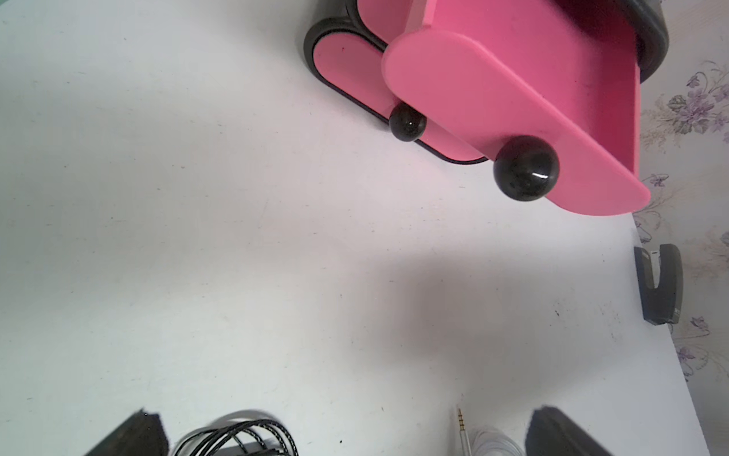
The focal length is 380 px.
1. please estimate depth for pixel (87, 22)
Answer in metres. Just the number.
0.220
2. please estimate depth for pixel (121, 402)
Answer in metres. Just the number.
0.190
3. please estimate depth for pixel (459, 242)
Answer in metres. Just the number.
0.367
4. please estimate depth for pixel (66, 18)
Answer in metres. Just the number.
0.213
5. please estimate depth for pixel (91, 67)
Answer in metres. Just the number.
0.215
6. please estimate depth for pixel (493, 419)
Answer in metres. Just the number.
0.337
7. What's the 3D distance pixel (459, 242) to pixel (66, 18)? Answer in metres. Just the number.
0.330
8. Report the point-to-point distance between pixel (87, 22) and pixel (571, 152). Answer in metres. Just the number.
0.282
